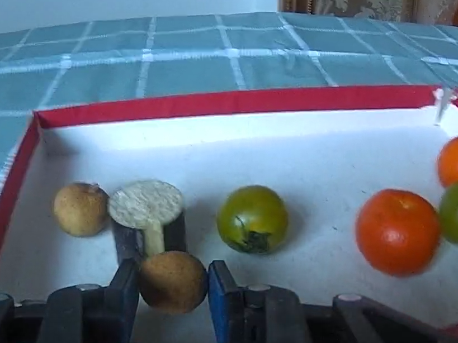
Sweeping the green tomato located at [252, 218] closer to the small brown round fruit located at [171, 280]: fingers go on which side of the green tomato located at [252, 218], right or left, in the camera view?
right
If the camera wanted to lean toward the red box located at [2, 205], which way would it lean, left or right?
left
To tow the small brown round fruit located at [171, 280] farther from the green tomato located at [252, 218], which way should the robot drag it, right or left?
left
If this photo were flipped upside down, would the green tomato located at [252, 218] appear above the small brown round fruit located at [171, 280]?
no
